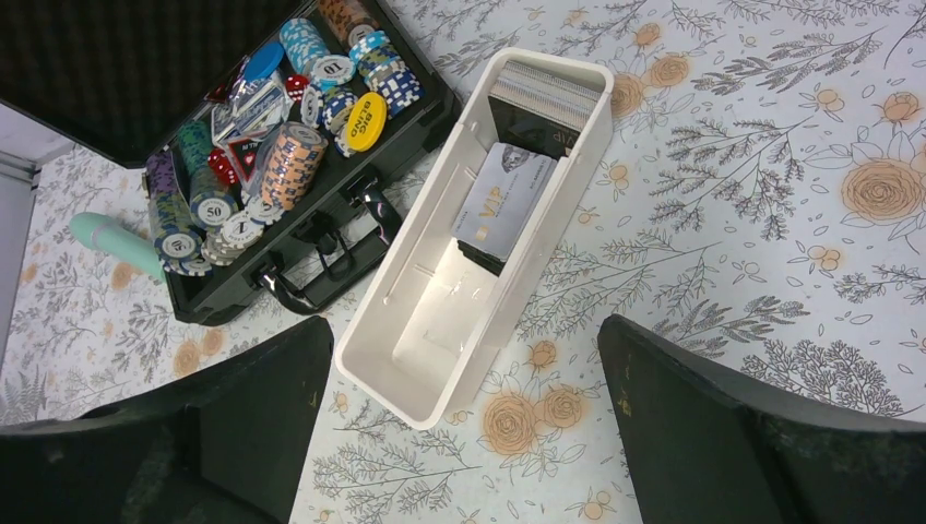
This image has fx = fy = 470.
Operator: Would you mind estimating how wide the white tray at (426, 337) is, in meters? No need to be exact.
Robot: Roughly 0.10 m.
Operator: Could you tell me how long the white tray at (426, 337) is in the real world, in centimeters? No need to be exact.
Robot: Roughly 27 cm.
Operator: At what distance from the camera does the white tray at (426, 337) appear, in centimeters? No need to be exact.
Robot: Roughly 39 cm.
